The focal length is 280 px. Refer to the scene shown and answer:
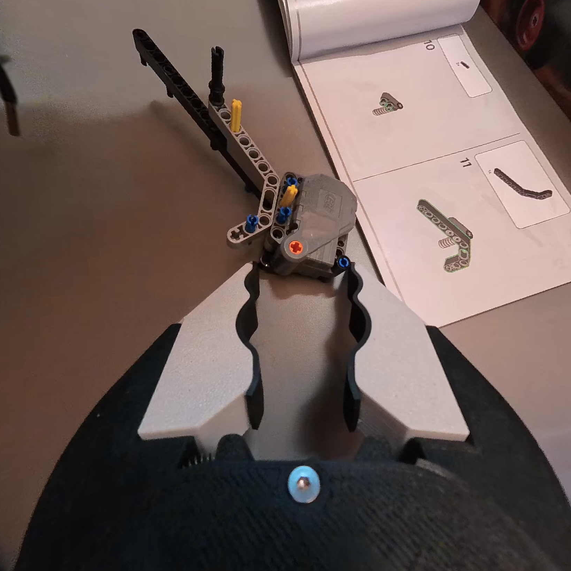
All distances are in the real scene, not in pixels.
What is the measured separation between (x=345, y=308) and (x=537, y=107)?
0.191 metres

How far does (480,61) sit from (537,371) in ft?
0.681

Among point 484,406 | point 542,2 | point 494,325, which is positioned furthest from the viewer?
point 542,2

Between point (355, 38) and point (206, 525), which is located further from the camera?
point (355, 38)

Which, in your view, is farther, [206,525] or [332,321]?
[332,321]

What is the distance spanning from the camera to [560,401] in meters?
0.128

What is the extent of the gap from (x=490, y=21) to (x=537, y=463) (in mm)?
296

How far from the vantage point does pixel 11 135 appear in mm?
191

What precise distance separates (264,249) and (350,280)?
5.0 cm

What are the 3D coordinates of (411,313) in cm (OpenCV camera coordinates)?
(4.4, 1.0, 9.4)

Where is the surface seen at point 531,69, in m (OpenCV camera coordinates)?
(0.172, -0.151, 0.185)

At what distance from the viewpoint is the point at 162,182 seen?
0.176m

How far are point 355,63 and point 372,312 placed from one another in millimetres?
190

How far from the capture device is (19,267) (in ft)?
0.539

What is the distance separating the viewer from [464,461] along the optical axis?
54mm

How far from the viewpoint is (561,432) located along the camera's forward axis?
0.406ft

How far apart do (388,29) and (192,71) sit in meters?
0.136

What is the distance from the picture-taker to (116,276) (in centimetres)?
16.0

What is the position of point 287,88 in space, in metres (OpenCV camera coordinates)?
(0.003, -0.133, 0.192)

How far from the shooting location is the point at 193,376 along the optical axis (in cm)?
7.6

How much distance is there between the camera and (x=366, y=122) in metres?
0.179

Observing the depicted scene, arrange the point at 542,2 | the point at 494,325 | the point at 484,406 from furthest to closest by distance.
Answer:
the point at 542,2 > the point at 494,325 > the point at 484,406

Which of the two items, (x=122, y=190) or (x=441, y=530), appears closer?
(x=441, y=530)
